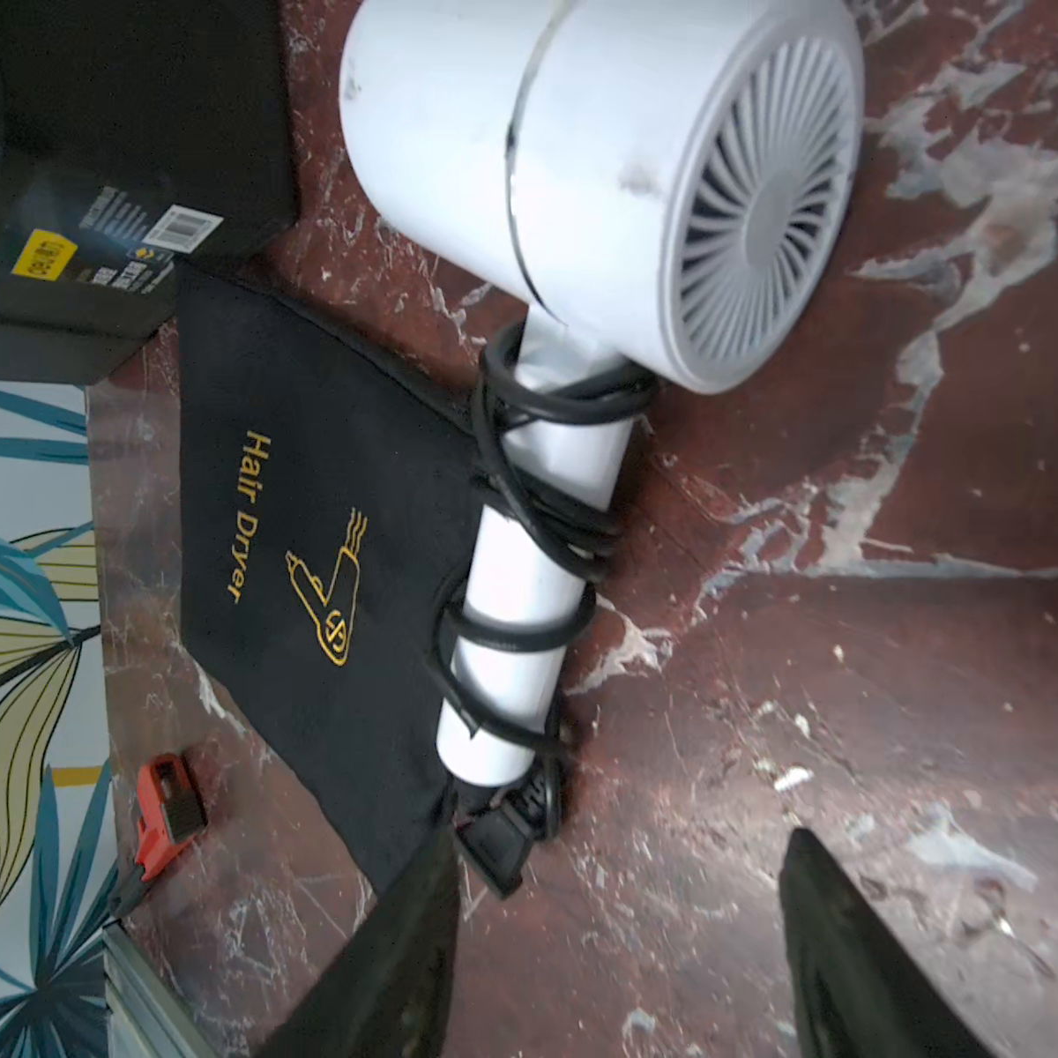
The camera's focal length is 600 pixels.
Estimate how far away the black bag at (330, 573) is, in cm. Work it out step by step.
True size ≈ 22.0 cm
Edge pixels: (328, 322), (334, 827)
Size in pixels = √((334 - 328)² + (827 - 322)²) = 505 px
Distance from the camera = focal length × true size / size in pixels = 600 × 22.0 / 505 = 26.1 cm
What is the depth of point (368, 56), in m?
0.139
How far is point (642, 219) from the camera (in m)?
0.098
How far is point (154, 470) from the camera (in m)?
0.418
